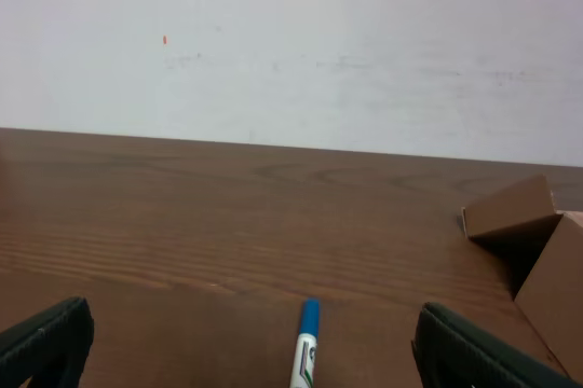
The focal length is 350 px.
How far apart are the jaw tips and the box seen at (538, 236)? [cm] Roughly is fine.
36 cm

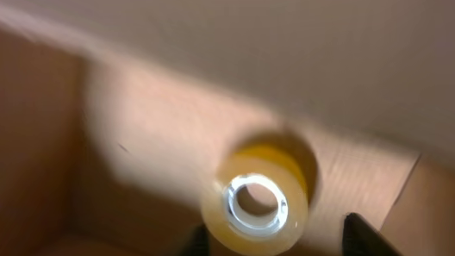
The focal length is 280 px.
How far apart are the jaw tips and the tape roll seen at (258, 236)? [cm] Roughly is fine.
6 cm

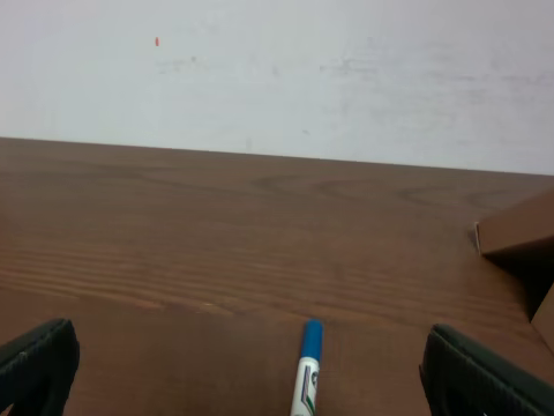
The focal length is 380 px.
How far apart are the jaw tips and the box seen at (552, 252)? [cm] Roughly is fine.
36 cm

